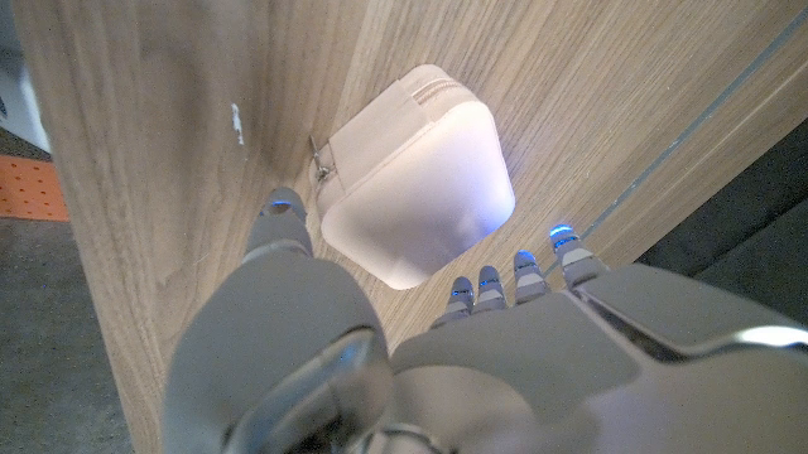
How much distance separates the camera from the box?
13.6 cm.
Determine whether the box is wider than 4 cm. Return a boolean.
True
